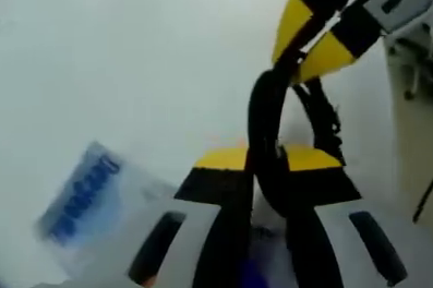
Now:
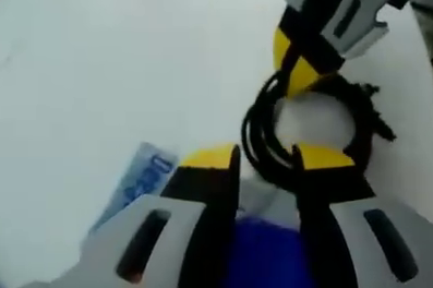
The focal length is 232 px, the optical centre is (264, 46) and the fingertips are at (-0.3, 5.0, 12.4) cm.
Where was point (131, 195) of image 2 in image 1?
[79, 189]
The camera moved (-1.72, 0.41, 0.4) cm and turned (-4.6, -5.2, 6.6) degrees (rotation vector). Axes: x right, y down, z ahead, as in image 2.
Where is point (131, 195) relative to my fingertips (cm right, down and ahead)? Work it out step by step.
In image 1: (79, 189)
Lens distortion: too large to triangulate
Estimated depth ≈ 10.4 cm
Right of the camera ≈ -8.2 cm
Down from the camera ≈ 9.2 cm
Offset = (right, down, depth) - fingertips = (-8.2, 9.2, 10.4) - (-0.3, 5.0, 12.4) = (-7.9, 4.2, -2.0) cm
Between the fingers? no
